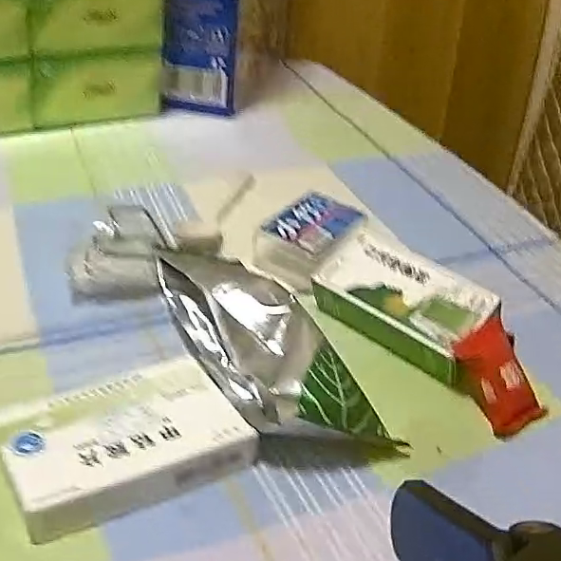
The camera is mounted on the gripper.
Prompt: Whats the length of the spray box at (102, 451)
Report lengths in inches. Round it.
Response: 5

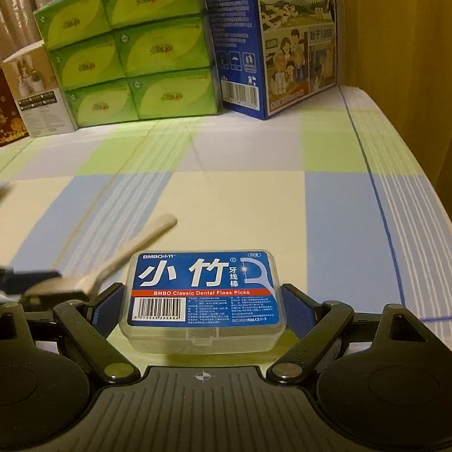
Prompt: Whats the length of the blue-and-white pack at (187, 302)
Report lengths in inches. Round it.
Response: 3

